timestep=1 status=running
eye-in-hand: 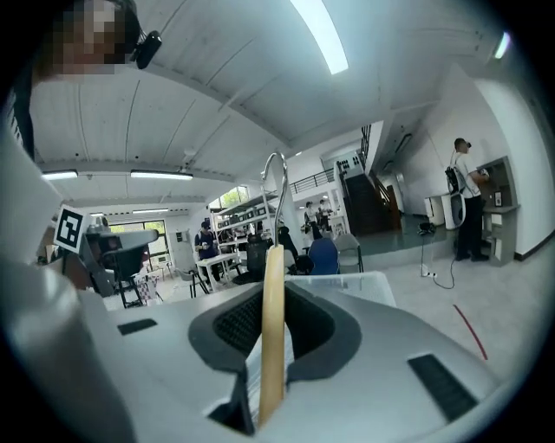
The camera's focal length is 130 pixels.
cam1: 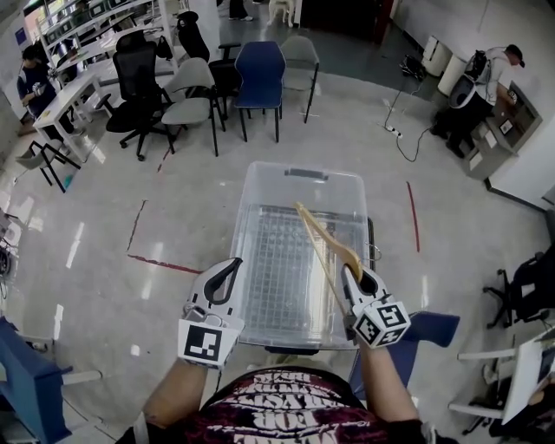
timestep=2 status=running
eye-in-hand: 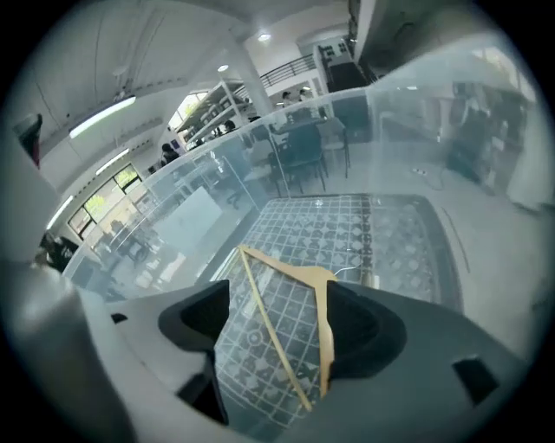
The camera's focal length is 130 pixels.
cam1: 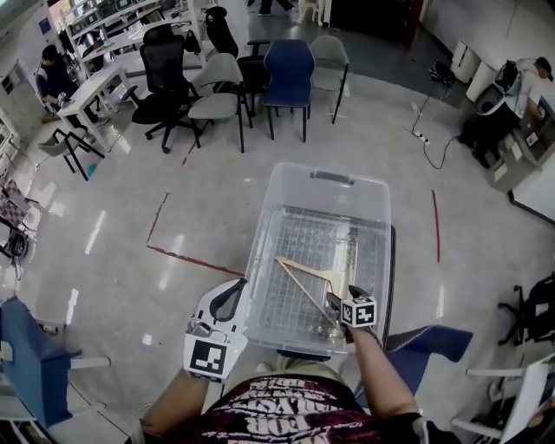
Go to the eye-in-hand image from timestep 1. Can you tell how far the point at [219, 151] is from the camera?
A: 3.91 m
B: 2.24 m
B
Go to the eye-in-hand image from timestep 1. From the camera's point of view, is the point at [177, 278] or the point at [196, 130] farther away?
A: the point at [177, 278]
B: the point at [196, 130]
A
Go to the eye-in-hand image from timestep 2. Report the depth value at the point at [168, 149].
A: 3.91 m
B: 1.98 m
B
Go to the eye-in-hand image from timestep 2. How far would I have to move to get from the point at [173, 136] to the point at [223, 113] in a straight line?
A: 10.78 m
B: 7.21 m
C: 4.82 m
C
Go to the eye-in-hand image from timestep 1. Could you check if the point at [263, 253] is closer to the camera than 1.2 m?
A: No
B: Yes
A
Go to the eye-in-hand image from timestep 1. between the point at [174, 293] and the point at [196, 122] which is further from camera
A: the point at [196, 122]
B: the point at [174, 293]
B
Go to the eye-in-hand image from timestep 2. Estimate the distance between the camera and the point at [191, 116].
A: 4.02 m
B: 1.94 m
B
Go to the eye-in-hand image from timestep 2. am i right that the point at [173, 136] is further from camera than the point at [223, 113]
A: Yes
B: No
A
